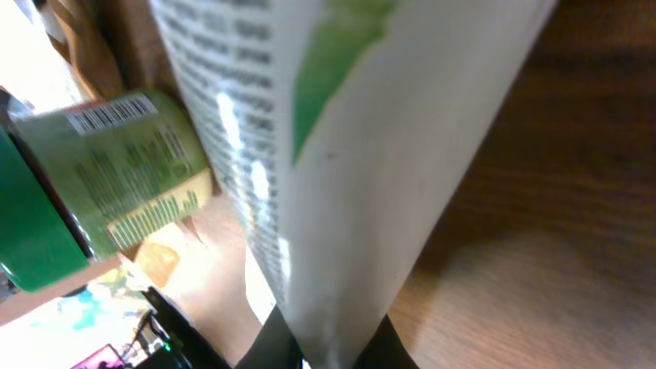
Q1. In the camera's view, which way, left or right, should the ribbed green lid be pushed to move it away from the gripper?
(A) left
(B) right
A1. A

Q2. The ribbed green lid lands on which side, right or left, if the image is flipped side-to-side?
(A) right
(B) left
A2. A

